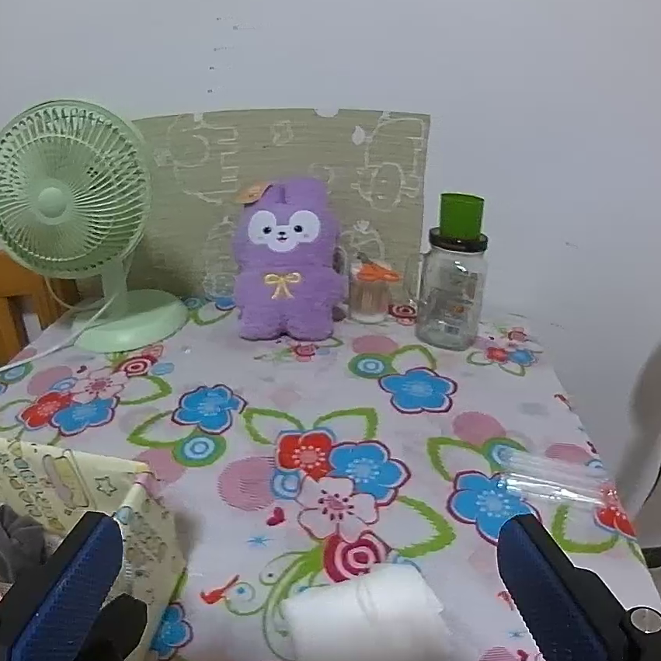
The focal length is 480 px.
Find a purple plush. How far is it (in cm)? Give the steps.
Pixel: (288, 288)
Edge pixels: (236, 258), (332, 258)
Size in pixels = 332 - 236 = 96 px
Real size ≈ 12.2 cm
Distance = focal length * real size / size in pixels = 480 * 12.2 / 96 = 61.0 cm
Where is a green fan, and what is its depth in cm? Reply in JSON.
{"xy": [64, 180], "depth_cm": 42.5}
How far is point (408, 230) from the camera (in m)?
0.647
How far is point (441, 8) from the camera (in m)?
0.468
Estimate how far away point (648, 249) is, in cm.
59.7
